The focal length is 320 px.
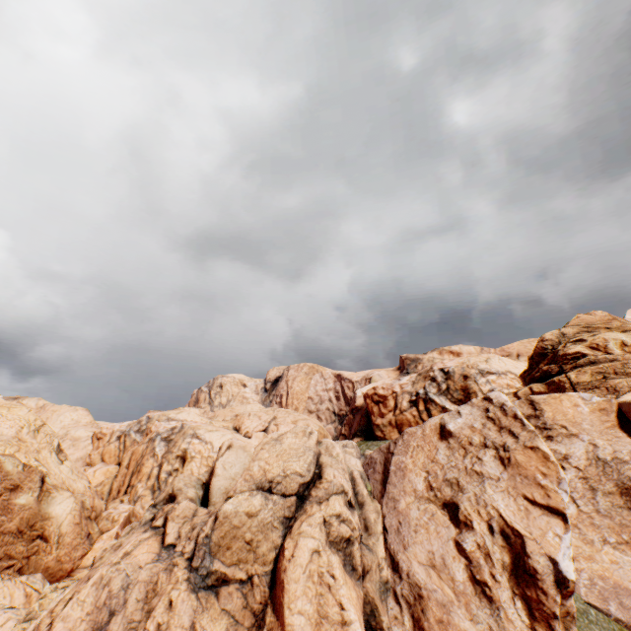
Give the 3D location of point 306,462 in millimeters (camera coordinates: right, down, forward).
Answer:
(-288, 4537, 9711)

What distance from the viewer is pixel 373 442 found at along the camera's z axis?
65.8 meters

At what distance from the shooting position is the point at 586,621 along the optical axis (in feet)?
24.1

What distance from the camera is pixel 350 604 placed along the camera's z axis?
22.2 ft

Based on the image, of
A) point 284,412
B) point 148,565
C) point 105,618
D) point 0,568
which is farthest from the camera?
point 284,412

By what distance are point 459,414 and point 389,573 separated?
17.1ft

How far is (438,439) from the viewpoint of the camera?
35.1ft

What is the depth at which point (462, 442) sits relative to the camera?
10227 millimetres

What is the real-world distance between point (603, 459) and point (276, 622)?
10569 mm

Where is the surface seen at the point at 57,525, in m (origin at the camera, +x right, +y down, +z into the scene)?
(-24.44, 19.86, 29.91)

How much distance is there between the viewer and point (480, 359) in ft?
206

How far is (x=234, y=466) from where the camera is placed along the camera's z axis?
12.7 meters

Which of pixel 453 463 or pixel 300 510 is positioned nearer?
pixel 300 510

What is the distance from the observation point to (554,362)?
48.3ft

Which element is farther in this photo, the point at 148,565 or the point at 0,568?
the point at 0,568

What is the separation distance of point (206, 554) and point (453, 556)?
6.80 metres

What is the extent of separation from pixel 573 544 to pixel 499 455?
2806 millimetres

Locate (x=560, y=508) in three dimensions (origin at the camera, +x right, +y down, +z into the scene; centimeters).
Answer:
(606, 477, 781)

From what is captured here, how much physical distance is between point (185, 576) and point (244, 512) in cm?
206

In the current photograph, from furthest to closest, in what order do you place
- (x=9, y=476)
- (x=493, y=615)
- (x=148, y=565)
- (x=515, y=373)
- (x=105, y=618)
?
(x=515, y=373)
(x=9, y=476)
(x=148, y=565)
(x=105, y=618)
(x=493, y=615)

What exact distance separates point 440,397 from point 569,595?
57.1 metres

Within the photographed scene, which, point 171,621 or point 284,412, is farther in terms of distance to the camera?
point 284,412

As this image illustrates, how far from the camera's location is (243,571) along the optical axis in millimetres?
8766
